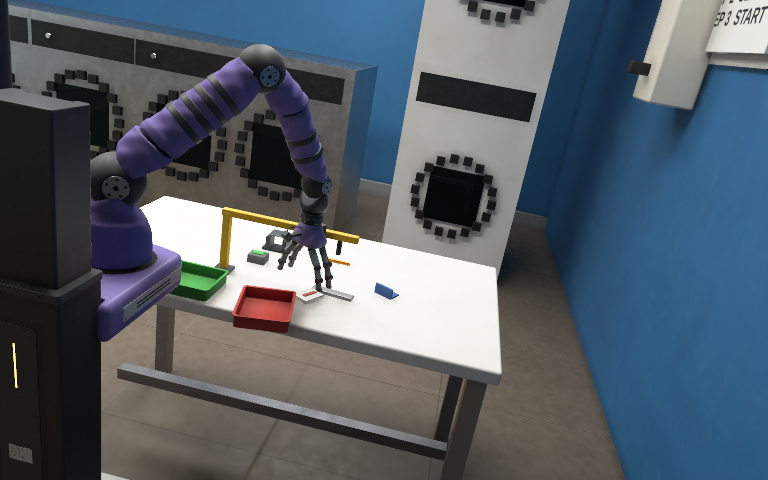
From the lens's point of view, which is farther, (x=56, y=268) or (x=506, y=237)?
(x=506, y=237)

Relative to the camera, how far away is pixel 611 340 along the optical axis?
8.937 ft

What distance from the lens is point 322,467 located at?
78.98 inches

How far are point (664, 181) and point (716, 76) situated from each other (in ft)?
1.57

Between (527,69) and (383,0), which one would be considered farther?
(383,0)

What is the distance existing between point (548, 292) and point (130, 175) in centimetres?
318.4

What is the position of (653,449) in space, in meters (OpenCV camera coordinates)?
(0.952, 0.740, 2.030)

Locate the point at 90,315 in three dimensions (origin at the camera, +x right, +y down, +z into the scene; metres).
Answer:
(-0.524, 0.135, 1.026)

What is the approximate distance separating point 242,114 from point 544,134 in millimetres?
2603

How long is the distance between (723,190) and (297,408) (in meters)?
1.61

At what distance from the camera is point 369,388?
2.49m

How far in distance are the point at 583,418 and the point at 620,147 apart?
158.5 centimetres

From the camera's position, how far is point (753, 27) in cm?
187.4

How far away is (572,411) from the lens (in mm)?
2584

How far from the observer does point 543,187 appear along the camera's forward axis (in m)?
5.08

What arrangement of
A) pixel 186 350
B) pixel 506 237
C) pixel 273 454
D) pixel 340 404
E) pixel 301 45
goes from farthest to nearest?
pixel 301 45
pixel 506 237
pixel 186 350
pixel 340 404
pixel 273 454

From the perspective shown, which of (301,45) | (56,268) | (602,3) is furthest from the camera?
(301,45)

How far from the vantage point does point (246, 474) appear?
191.8 centimetres

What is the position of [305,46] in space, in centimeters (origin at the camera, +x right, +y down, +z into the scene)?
(-68.7, -169.3, 502.9)

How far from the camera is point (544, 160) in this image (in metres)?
5.01

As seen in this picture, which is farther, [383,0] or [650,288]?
[383,0]

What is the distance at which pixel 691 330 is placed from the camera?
1.94 metres

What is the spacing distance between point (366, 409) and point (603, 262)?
1.59 metres
